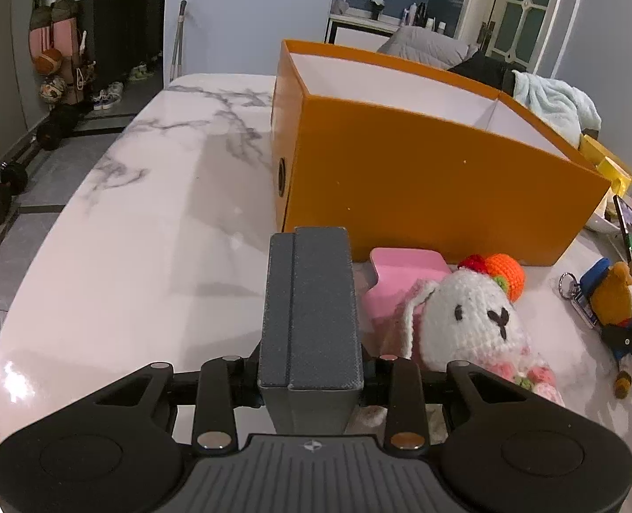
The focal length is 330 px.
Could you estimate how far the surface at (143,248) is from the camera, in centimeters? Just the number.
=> 21.8
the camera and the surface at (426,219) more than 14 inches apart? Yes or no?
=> no
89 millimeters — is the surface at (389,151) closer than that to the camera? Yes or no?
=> no
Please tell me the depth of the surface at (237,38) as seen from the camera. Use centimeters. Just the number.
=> 150.0
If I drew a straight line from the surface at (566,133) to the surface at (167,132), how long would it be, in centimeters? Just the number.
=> 84.3
